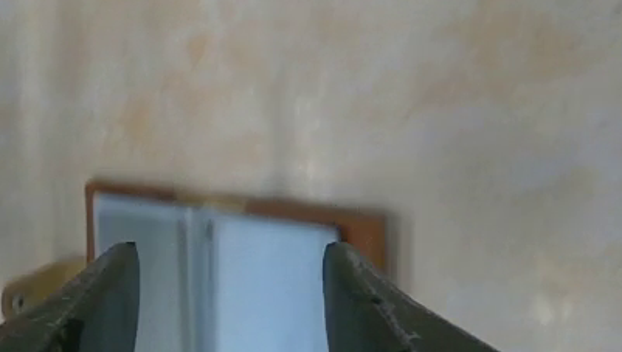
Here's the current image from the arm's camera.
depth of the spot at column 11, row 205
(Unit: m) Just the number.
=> 0.356
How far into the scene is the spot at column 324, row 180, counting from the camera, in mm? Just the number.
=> 257
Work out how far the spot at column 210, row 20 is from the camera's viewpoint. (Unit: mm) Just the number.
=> 275
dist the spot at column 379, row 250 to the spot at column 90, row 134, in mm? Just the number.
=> 159
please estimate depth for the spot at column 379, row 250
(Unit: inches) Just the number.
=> 9.5
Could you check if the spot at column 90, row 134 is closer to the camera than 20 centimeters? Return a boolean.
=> False
